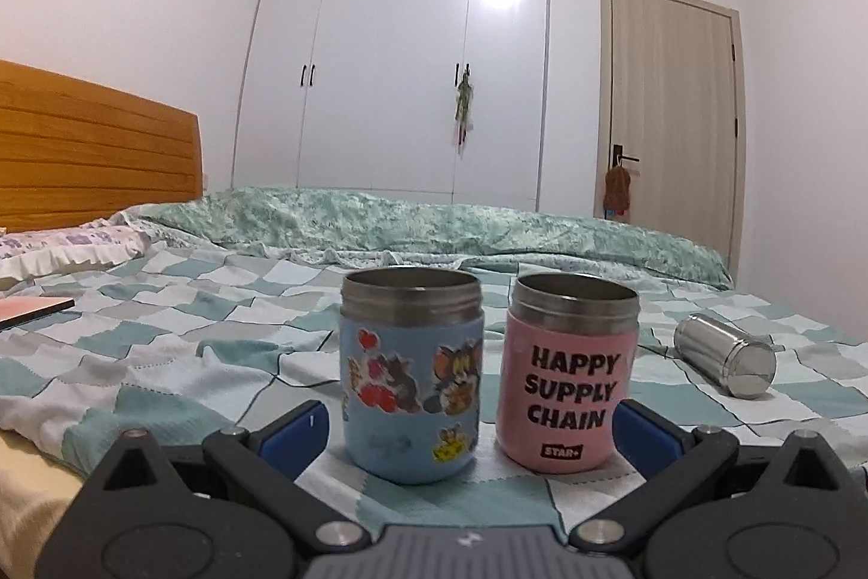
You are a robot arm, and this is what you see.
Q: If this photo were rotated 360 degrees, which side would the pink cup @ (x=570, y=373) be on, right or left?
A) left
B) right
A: B
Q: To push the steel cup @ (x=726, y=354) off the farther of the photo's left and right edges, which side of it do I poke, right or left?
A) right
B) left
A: A
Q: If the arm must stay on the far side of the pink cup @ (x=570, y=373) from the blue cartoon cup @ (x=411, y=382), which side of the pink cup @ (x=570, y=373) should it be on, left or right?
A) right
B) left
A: A
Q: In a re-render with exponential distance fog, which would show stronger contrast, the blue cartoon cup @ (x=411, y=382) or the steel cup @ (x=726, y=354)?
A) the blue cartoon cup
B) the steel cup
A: A
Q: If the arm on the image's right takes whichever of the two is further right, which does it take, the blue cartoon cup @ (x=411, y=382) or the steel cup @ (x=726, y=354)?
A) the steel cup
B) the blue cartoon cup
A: A
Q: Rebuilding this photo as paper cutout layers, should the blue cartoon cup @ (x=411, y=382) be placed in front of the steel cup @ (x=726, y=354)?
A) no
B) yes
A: B
